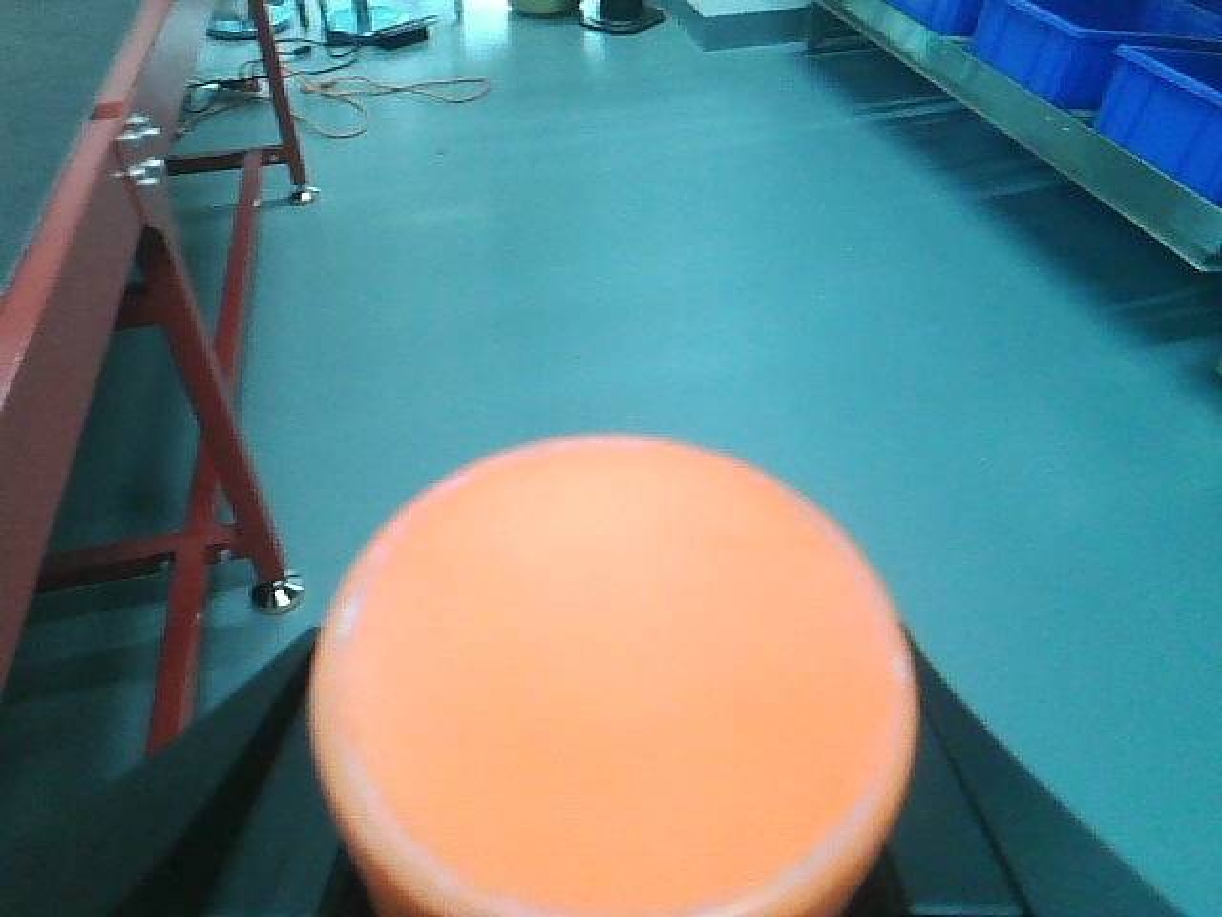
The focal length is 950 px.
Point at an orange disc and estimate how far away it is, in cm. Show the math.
Position in the image: (611, 669)
Edges: (312, 676), (915, 676)
Apparent span = 915 - 312 = 603 px
Real span ≈ 5.2 cm
Distance from the camera = focal length * real span / apparent span = 950 * 5.2 / 603 = 8.2 cm
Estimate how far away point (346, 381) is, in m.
1.85
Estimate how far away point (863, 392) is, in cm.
179.4
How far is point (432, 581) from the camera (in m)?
0.09
